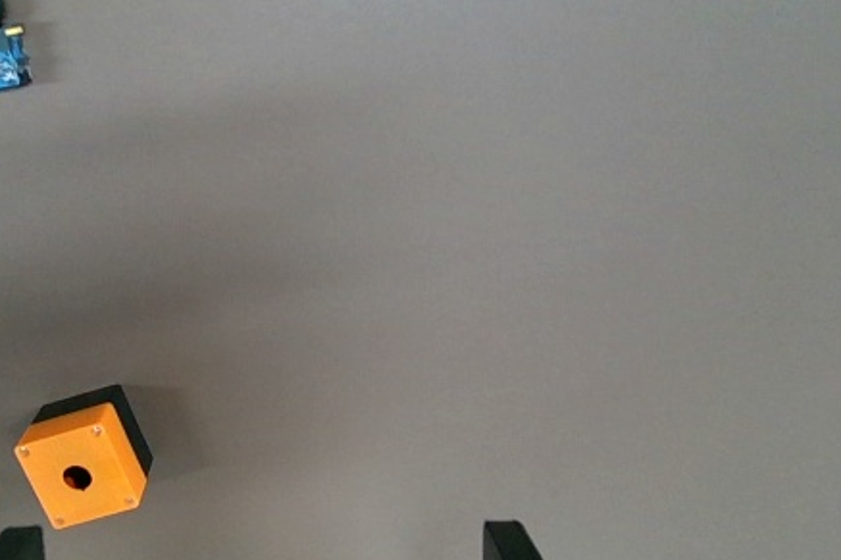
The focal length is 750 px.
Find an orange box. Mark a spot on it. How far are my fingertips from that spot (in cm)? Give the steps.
Where the fingertips would meet: pixel (265, 536), depth ≈ 16.4 cm
Orange box: pixel (85, 455), depth ≈ 56.0 cm
Forward = object depth - fingertip depth = 56.0 - 16.4 = 39.6 cm
Right of the fingertips ≈ -16.2 cm
Down from the fingertips ≈ 8.4 cm
Total distance = √(forward² + right² + down²) = √(39.6² + (-16.2)² + 8.4²) = 43.6 cm
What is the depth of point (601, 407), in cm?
62.5
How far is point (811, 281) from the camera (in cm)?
59.1
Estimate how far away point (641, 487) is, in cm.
65.2
